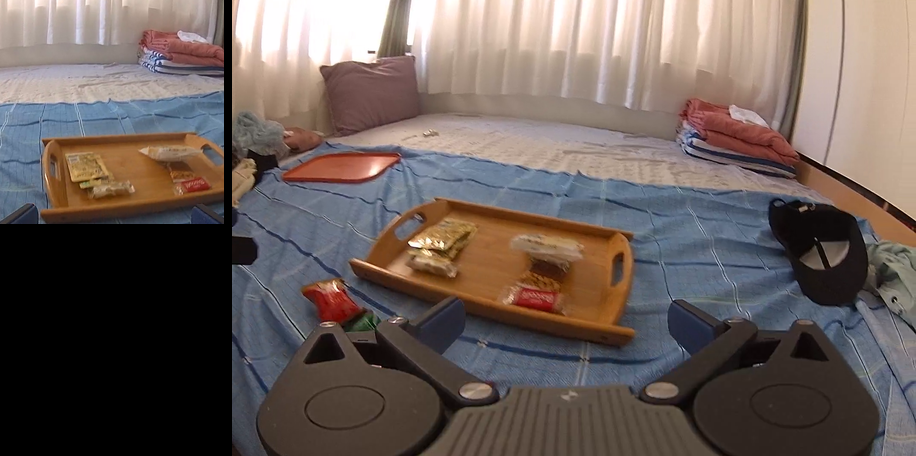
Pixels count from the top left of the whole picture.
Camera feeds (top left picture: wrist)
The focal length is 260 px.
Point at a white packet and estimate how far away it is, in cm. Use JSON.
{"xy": [169, 152], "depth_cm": 46.7}
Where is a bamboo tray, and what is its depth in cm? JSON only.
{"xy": [146, 168], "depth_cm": 50.0}
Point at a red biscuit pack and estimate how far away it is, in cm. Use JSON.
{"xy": [192, 185], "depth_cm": 43.5}
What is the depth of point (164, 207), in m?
0.39
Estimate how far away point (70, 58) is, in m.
1.66
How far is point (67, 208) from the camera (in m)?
0.35
